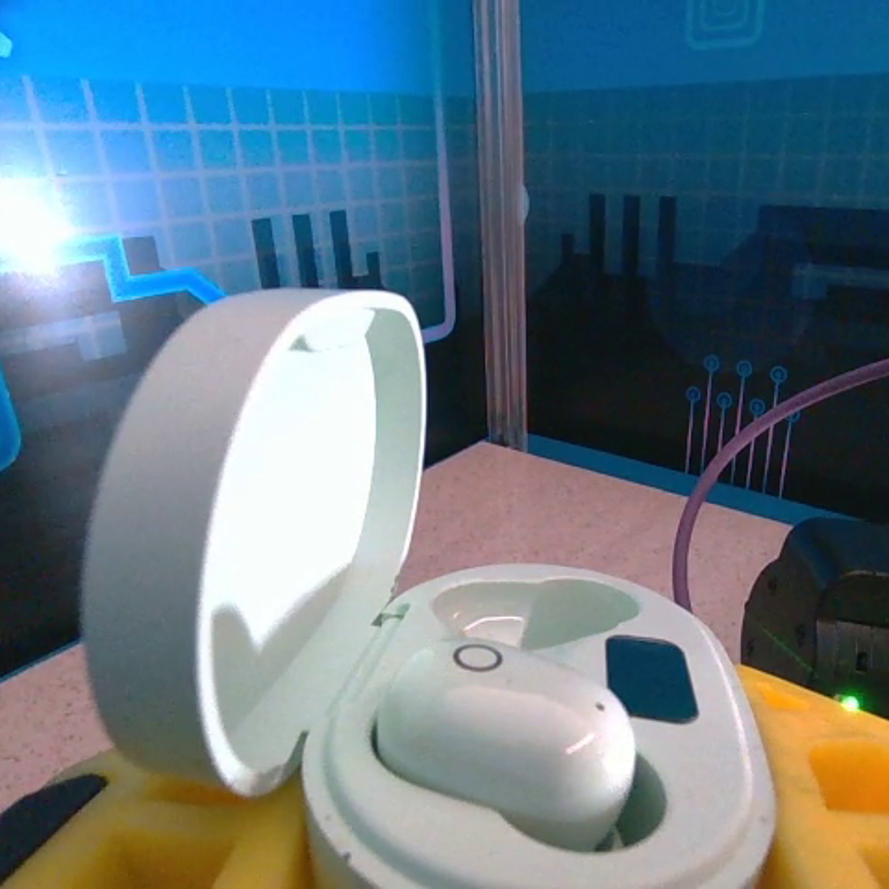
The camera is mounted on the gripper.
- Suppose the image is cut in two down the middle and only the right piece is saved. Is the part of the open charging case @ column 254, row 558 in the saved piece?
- No.
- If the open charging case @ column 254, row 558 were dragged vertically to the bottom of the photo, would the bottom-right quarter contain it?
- No.
